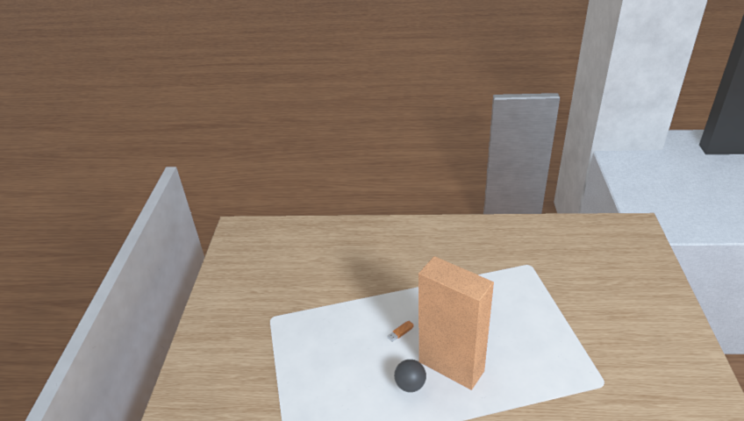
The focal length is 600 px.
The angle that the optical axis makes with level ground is 39°.
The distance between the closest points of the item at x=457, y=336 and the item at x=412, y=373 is 0.018 m.
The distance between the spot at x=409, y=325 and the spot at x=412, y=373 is 0.121 m.
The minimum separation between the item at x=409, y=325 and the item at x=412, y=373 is 0.061 m.
